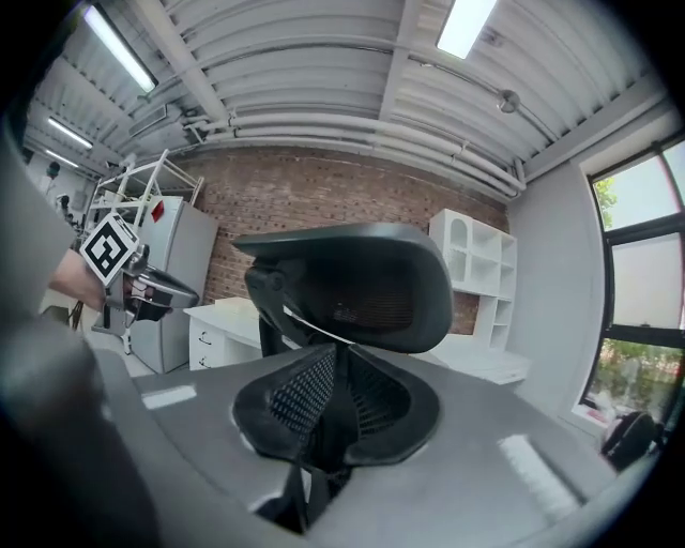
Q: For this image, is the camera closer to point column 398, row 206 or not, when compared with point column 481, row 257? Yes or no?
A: no
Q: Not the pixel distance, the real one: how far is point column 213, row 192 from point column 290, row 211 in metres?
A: 1.06
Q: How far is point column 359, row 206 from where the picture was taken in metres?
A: 1.51
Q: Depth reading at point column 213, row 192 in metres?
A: 1.51
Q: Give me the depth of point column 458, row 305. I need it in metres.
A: 1.45
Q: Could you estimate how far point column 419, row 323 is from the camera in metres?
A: 0.16
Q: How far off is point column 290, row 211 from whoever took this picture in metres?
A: 1.50
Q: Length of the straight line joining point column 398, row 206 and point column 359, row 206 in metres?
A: 0.40
